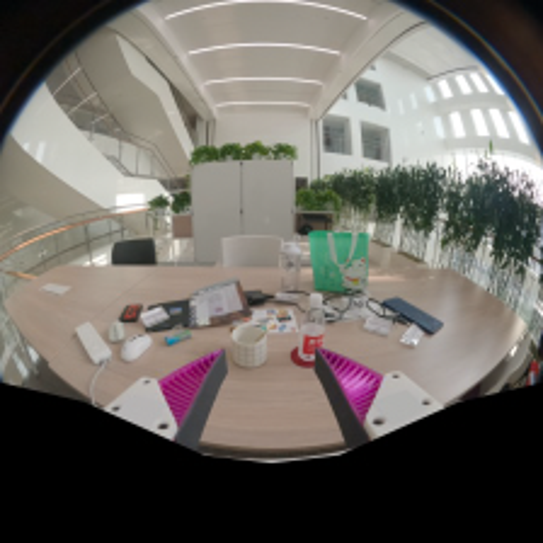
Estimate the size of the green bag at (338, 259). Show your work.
Real span ≈ 23.6 cm
Edge pixels: (338, 233), (338, 289)
Span in the image = 289 − 233 = 56 px
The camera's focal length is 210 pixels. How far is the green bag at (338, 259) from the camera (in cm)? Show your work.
Depth = focal length × real span ÷ span in the image = 210 × 23.6 ÷ 56 = 88.5 cm
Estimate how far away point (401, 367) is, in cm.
43.9
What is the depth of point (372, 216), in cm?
397.1
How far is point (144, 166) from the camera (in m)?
4.515
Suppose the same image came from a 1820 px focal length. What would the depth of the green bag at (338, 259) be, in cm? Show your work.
Depth = focal length × real span ÷ span in the image = 1820 × 23.6 ÷ 56 = 767.0 cm
